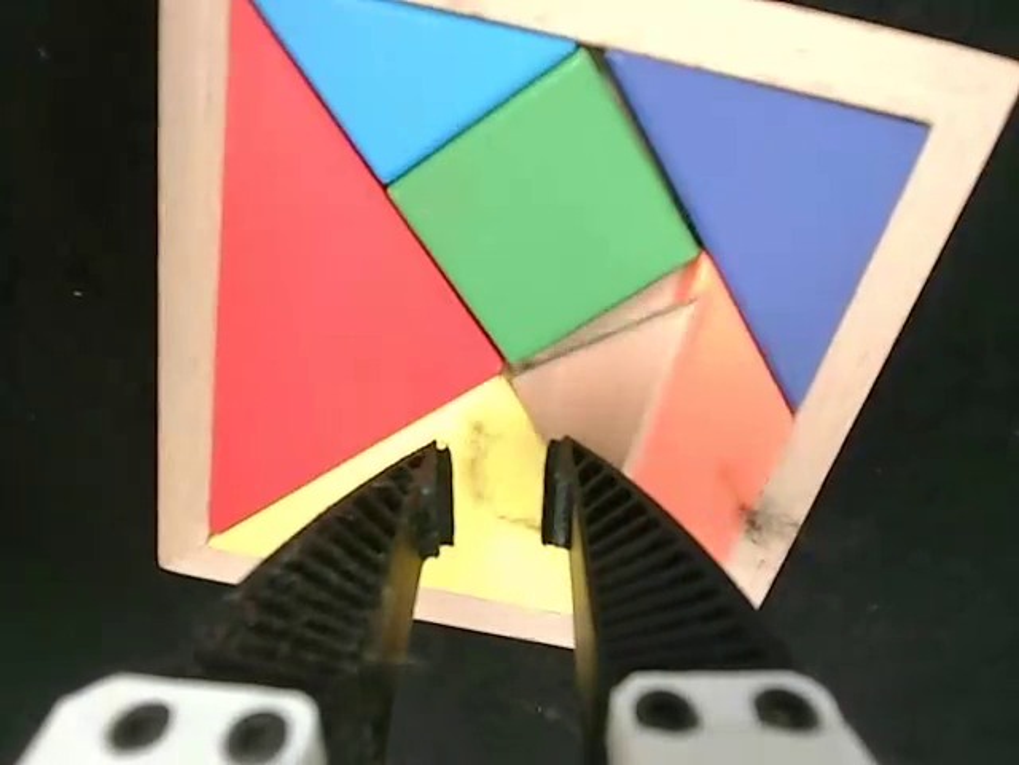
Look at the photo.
> Estimate depth: the light blue triangle @ column 408, row 72. Use meters. Format: JSON
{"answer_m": 0.115}
> What width must the gripper clear to close on the green square @ column 543, row 225, in meters? Format: JSON
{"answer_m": 0.039}
> Need the closer of the red triangle @ column 319, row 303 and the yellow triangle @ column 495, row 533 to the camera. Format: JSON
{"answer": "red triangle"}
> distance from camera to the tray @ column 478, row 604, in meters? Format: JSON
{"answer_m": 0.160}
